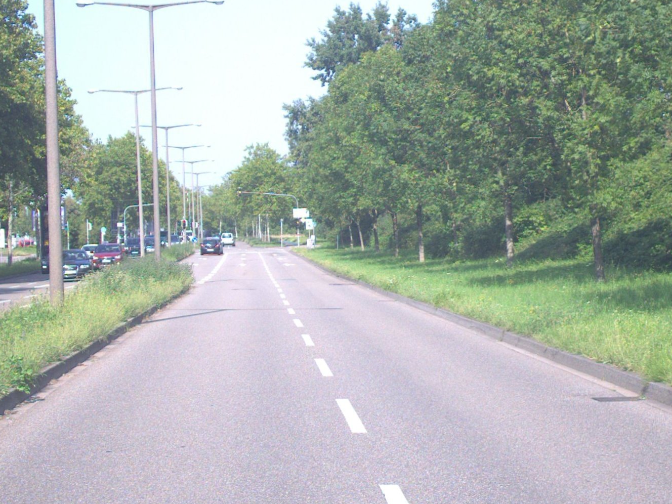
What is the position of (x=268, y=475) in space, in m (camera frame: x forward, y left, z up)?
(11.65, 0.45, -1.49)

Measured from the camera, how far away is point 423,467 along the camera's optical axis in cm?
1200

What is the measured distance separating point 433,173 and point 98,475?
5708cm

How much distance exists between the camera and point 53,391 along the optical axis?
17648 mm

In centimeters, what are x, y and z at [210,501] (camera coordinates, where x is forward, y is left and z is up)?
(1043, 76, -149)

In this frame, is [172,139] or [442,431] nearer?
[442,431]

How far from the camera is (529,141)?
43715 millimetres

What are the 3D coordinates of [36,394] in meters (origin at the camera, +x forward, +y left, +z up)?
(16.23, 2.80, -1.32)

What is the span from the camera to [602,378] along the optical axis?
1961 cm

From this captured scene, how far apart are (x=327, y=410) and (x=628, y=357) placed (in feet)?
15.3

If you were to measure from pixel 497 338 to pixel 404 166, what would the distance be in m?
41.8

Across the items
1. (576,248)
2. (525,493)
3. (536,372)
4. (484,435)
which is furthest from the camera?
(576,248)

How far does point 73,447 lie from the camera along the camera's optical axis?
1319 centimetres

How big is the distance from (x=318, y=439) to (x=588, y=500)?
3.59 meters

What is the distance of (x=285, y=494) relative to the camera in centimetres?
1070

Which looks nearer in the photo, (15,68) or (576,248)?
(576,248)

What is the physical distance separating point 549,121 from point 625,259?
6.24 meters

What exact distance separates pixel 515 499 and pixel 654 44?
15.7 meters

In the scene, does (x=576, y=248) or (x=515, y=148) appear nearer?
(x=515, y=148)

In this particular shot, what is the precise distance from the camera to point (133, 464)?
12187 mm

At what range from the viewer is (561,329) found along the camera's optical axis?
2480 cm

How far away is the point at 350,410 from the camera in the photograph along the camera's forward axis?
1601cm

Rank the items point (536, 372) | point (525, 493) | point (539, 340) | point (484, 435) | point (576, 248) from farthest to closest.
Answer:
point (576, 248) → point (539, 340) → point (536, 372) → point (484, 435) → point (525, 493)
